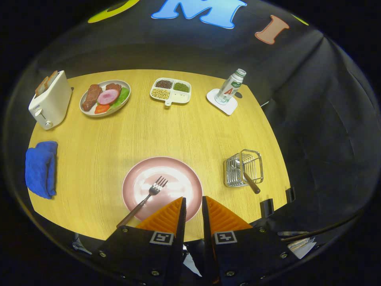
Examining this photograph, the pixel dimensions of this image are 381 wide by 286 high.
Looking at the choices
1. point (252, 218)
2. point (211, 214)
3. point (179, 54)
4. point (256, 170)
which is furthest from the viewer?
point (179, 54)

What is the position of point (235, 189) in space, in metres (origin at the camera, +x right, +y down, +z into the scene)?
(0.142, 0.169, 0.374)

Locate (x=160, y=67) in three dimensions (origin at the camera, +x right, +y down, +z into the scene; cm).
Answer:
(-16.1, -45.0, 55.7)

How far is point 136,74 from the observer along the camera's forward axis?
501mm

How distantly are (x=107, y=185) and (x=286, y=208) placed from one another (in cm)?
128.0

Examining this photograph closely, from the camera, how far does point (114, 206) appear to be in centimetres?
25.1

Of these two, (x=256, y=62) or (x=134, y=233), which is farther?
(x=256, y=62)

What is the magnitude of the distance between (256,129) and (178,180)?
1.487 feet

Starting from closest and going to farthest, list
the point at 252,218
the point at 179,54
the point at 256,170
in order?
1. the point at 252,218
2. the point at 256,170
3. the point at 179,54

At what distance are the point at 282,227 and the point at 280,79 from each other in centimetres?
149.8

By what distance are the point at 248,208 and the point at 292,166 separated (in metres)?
0.698

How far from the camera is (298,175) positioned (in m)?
0.686

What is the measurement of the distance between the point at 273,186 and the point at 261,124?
1.162ft

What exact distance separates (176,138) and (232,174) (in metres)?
0.212

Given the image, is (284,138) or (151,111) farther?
(284,138)

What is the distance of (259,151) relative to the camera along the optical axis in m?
0.492

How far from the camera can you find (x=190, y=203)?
0.306 metres

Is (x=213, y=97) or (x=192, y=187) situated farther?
(x=213, y=97)

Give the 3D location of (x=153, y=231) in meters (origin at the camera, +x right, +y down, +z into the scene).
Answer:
(-0.026, 0.069, 0.067)

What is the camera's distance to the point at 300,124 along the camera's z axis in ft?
2.117

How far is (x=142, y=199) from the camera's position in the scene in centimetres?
27.9

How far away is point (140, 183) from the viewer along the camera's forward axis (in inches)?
11.64

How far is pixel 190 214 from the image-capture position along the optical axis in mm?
284
